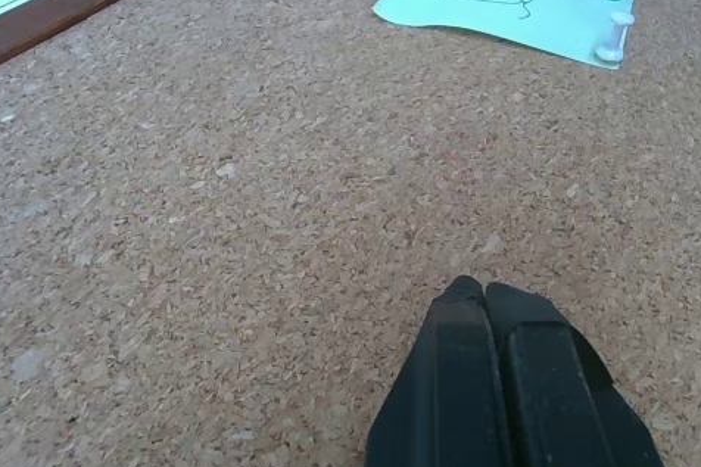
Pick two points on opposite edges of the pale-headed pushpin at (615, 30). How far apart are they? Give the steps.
Physical size ≈ 1.4 cm
Endpoints: (607, 60), (621, 12)
Apparent size = √((621 − 607)² + (60 − 12)²) = 50 px
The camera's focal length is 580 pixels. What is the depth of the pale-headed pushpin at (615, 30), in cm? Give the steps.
Distance from the camera = focal length × physical size ÷ apparent size = 580 × 1.4 ÷ 50 = 16.2 cm
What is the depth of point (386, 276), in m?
0.110
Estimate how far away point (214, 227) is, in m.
0.116
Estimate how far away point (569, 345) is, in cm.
7.8
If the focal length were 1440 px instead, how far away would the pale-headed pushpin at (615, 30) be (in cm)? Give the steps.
Distance from the camera = focal length × physical size ÷ apparent size = 1440 × 1.4 ÷ 50 = 40.3 cm
